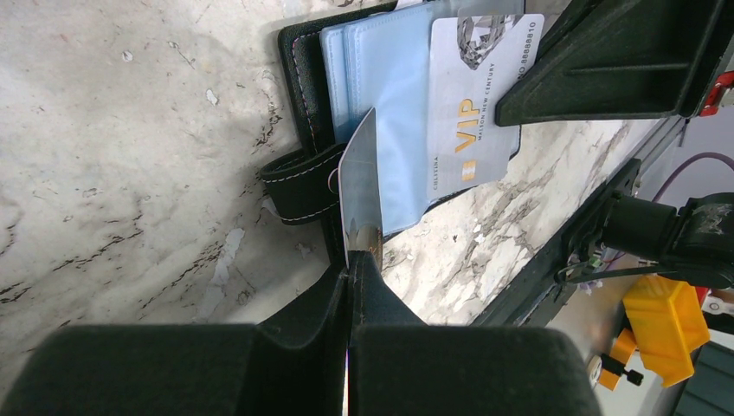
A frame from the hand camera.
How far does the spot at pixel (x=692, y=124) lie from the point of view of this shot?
58 centimeters
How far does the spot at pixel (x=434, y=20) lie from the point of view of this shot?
15 centimeters
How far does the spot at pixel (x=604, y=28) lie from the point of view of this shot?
16 centimeters
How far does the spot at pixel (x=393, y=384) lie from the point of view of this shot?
3 centimeters
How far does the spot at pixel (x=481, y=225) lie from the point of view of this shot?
26 centimeters
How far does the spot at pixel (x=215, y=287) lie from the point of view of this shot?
14 centimeters
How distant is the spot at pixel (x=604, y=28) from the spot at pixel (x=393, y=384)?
19 centimeters
